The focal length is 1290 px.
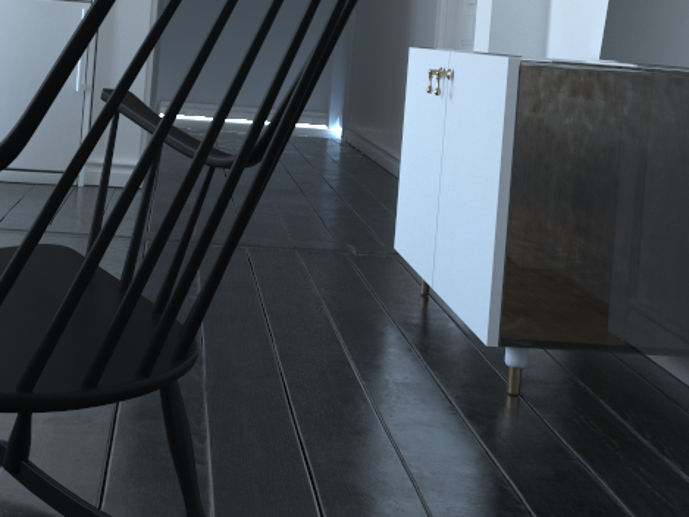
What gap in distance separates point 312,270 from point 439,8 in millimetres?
2363

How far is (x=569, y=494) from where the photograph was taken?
2.32 metres

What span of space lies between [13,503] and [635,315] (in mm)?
6640

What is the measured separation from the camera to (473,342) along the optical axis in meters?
3.38

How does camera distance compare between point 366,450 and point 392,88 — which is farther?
point 392,88

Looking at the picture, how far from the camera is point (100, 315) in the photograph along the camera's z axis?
5.80 feet

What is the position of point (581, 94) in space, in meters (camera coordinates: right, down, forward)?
(1.39, -0.96, 7.62)

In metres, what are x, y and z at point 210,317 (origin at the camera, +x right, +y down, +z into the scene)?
(-0.35, 0.15, 3.41)

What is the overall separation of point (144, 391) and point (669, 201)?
7.11m

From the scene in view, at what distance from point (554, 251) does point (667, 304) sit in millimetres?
1183

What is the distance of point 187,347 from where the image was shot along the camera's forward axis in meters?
1.66

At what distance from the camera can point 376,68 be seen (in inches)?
322

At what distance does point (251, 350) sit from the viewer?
3.11 m

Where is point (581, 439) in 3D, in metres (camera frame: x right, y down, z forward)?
(0.46, 0.34, 2.64)

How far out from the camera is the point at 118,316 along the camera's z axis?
149 cm

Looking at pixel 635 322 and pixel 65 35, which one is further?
pixel 635 322

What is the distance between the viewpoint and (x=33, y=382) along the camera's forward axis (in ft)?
4.85

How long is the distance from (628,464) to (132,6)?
378 centimetres

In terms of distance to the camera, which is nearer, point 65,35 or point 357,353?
point 357,353

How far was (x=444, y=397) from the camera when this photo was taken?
285 centimetres

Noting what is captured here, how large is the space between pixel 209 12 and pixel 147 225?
5859mm

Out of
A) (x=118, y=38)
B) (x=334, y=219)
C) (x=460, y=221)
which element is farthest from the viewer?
(x=118, y=38)

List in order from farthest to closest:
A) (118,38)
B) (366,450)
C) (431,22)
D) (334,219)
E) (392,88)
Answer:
1. (392,88)
2. (431,22)
3. (118,38)
4. (334,219)
5. (366,450)
